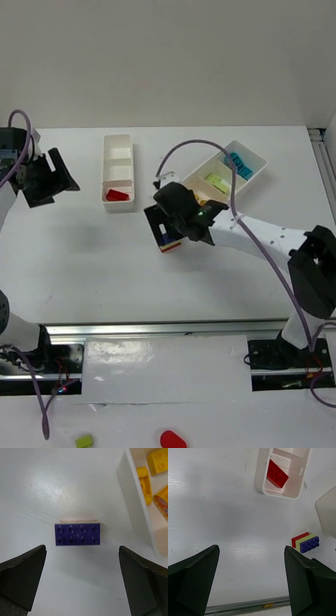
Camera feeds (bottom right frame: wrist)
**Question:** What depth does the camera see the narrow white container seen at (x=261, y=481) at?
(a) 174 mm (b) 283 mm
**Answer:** (b) 283 mm

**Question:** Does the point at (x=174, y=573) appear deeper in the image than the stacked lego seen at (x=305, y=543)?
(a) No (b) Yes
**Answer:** (a) No

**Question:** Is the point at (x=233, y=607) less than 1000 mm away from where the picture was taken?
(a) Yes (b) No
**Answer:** (a) Yes

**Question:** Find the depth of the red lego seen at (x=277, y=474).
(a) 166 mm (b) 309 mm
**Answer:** (b) 309 mm

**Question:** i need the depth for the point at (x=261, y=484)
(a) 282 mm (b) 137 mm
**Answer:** (a) 282 mm

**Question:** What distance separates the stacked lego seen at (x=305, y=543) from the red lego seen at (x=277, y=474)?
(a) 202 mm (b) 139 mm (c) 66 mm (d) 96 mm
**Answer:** (a) 202 mm

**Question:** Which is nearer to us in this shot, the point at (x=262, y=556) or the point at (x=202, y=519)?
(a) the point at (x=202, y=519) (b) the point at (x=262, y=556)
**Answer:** (a) the point at (x=202, y=519)

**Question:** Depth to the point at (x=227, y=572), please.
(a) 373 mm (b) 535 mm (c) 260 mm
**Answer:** (a) 373 mm

